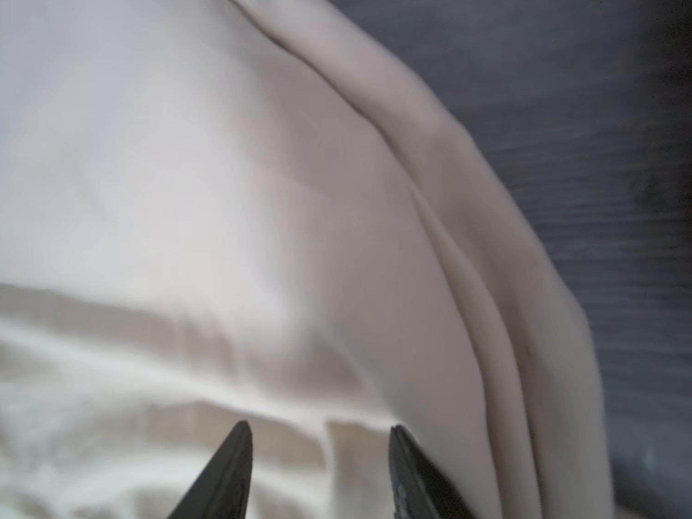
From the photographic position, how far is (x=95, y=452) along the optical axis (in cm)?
13.4

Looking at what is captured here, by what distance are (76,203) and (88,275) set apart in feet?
0.091

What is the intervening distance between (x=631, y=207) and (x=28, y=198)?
0.200 m

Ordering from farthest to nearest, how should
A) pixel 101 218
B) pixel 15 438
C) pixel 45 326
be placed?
pixel 15 438 > pixel 45 326 > pixel 101 218

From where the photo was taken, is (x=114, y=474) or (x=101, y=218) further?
(x=114, y=474)

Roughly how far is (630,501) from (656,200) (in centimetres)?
8.0

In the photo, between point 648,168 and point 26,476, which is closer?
point 648,168

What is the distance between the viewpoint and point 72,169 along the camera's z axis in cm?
10.3

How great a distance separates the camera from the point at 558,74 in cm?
8.3

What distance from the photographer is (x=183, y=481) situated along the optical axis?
0.130 meters

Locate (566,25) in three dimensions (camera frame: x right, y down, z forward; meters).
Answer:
(0.053, -0.053, 0.081)

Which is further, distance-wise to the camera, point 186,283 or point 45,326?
point 45,326

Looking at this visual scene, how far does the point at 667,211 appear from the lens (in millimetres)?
82

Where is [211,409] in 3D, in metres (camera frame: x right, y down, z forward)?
(-0.056, 0.058, 0.122)

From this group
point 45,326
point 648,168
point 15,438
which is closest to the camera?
point 648,168

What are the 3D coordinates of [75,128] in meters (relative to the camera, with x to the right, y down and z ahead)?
(-0.092, -0.042, 0.098)

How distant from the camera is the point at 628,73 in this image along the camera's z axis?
0.080m

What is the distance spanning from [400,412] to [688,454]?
7.4 centimetres

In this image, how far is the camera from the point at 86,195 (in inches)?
4.07

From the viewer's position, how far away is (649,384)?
0.088 meters

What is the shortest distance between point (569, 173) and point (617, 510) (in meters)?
0.092

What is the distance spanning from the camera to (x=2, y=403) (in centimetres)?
15.0

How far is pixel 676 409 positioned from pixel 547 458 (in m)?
0.033
